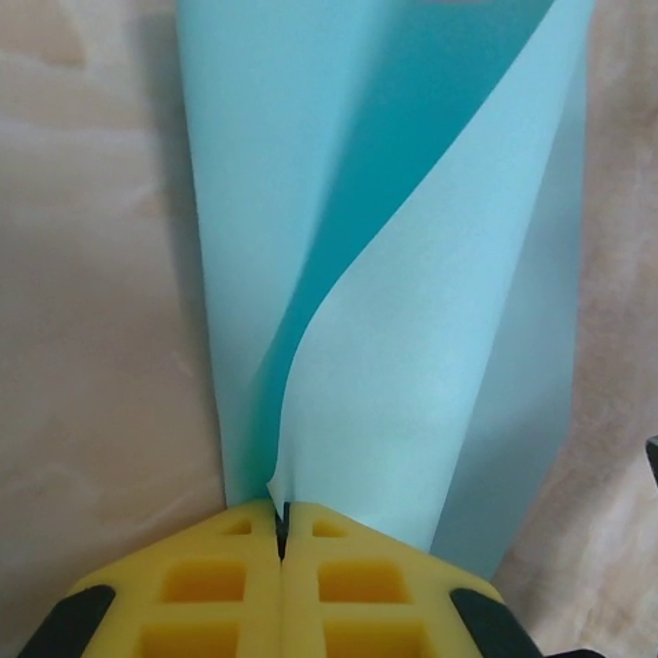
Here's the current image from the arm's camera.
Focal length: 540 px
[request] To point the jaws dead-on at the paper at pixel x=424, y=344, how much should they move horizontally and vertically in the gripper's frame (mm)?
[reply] Right 25 mm / up 29 mm
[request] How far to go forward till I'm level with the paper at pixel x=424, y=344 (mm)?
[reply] Around 14 mm
